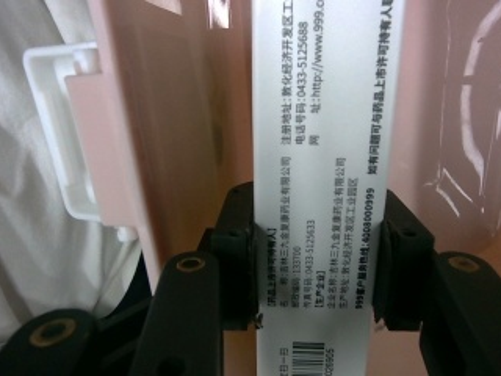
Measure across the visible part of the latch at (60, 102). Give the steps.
Real size ≈ 4.1 cm
Opposite edges: (59, 46), (62, 197)
Apparent size = √((62 − 59)² + (197 − 46)²) = 151 px
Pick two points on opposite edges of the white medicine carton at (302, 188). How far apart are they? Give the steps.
Real size ≈ 3.0 cm
Opposite edges: (254, 188), (385, 188)
Apparent size = 385 − 254 = 131 px
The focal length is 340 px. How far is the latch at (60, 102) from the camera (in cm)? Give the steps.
Distance from the camera = focal length × real size / apparent size = 340 × 4.1 / 151 = 9.2 cm
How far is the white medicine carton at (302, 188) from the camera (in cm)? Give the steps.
Distance from the camera = focal length × real size / apparent size = 340 × 3.0 / 131 = 7.8 cm
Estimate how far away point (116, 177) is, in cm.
6.9
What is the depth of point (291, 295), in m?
0.087
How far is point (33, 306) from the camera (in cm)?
23.8
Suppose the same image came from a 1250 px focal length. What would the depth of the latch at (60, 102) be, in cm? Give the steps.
Distance from the camera = focal length × real size / apparent size = 1250 × 4.1 / 151 = 33.9 cm
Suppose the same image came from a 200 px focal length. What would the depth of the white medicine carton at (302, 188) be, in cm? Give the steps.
Distance from the camera = focal length × real size / apparent size = 200 × 3.0 / 131 = 4.6 cm
